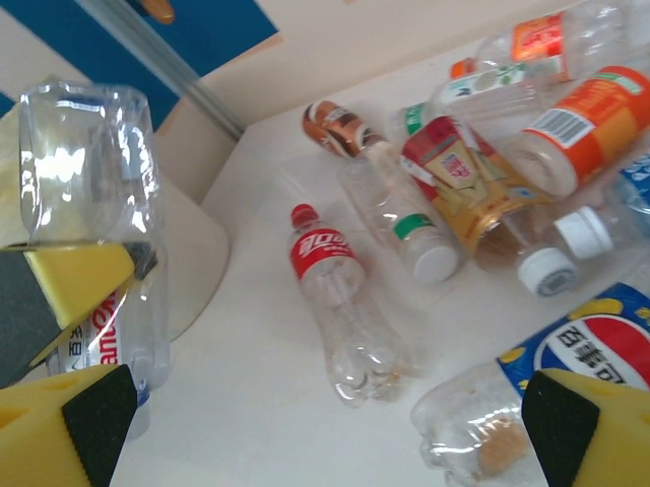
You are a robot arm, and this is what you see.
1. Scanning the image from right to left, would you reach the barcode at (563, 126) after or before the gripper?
before
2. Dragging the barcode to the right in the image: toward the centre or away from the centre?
away from the centre
